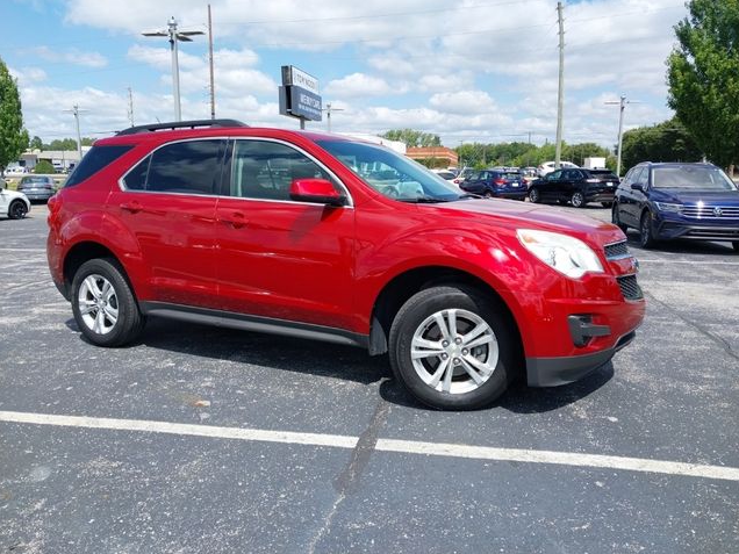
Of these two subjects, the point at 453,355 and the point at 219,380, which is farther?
the point at 219,380

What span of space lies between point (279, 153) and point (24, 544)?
9.21ft

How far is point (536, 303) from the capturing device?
138 inches

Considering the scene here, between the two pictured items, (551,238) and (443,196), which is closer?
(551,238)

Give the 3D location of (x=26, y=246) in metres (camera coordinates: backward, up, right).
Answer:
(-12.41, 0.60, -6.82)

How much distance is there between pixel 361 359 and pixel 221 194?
165cm

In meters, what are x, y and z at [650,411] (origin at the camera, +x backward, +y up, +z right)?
(-3.88, -0.84, 1.74)

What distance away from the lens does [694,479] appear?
9.99 ft

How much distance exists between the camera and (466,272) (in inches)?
146

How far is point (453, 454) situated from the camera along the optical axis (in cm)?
329

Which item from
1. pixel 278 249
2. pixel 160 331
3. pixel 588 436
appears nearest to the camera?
pixel 588 436

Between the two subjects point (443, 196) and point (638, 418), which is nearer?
point (638, 418)

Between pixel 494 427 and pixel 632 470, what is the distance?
30.7 inches

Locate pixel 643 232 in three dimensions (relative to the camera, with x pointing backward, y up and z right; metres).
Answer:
(-11.58, 0.82, 5.08)

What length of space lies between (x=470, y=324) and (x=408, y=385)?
0.54 metres

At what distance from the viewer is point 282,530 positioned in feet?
8.60

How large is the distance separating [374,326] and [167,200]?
1918 mm

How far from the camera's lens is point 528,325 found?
3531 millimetres

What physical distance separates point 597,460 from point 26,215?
23.0 m

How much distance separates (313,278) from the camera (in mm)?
4121

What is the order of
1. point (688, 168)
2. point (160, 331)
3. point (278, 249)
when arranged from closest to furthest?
point (278, 249) → point (160, 331) → point (688, 168)

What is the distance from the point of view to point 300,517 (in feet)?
8.90

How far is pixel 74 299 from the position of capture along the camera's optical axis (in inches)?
209
